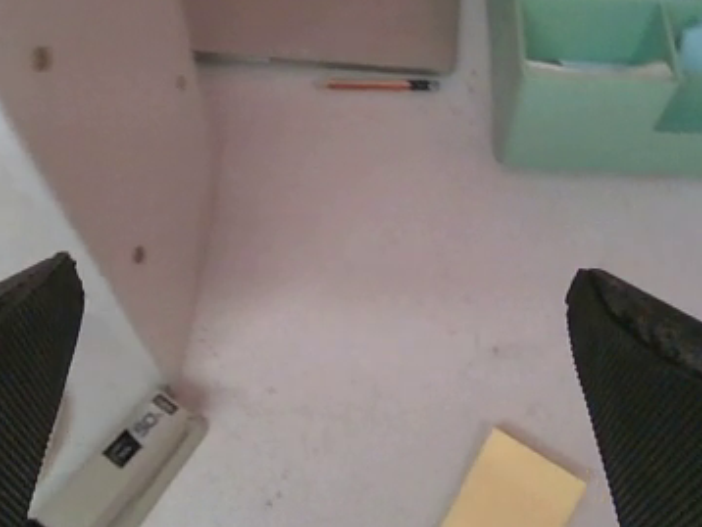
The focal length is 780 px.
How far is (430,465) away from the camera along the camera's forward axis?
0.410 meters

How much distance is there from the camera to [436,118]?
50.9 cm

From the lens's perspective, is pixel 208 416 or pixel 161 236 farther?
pixel 208 416

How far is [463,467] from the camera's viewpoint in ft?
1.342

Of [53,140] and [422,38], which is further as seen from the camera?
[422,38]

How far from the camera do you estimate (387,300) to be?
0.451m

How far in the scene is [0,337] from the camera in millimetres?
114

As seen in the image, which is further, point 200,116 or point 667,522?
point 200,116

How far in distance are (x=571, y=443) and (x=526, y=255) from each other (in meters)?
0.110

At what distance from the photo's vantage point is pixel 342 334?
17.39 inches

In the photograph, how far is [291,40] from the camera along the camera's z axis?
0.527 meters

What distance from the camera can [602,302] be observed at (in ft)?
0.442

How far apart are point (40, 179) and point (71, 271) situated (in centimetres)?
9.8

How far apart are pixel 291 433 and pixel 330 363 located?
0.143ft

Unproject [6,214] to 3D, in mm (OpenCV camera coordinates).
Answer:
(-153, -22, 341)

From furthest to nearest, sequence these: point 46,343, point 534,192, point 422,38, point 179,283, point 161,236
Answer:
point 422,38 > point 534,192 > point 179,283 > point 161,236 > point 46,343

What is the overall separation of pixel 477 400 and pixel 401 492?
6.3 cm

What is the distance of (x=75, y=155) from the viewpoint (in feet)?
0.838

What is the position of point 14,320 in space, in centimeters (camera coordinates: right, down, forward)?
(-5.2, 0.9, 11.9)

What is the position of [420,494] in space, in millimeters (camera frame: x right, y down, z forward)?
(35, 116, 403)

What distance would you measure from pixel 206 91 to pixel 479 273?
0.221 meters

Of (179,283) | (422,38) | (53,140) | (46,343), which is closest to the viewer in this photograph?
(46,343)

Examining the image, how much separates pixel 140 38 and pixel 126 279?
0.325ft
